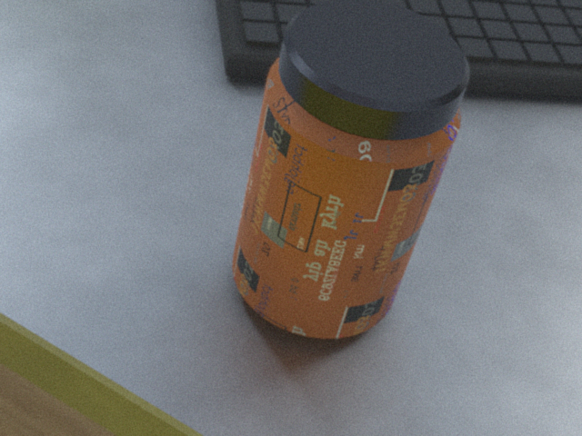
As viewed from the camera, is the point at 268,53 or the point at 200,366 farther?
the point at 268,53

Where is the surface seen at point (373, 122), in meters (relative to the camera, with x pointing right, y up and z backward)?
(0.025, 0.029, -0.288)

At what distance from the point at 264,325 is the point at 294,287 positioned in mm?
31

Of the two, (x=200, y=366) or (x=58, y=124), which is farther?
(x=58, y=124)

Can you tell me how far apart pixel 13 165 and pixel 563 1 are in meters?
0.330

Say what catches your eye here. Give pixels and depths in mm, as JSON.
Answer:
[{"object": "jar", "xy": [346, 163], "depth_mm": 297}]

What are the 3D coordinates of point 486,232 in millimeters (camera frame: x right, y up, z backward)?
(86, -7, -423)

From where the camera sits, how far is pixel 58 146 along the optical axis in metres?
0.414

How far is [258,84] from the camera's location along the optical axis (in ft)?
1.548

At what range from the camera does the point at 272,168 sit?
0.317 m

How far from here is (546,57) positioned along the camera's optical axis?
1.656 feet

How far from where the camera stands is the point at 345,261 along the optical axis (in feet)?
1.070

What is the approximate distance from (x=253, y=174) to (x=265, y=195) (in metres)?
0.012

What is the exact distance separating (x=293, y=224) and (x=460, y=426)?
0.321 feet

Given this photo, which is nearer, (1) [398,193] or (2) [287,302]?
(1) [398,193]

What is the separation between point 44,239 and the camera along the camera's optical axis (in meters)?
0.375

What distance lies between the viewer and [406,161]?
29.8 cm

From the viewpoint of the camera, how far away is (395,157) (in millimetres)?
297
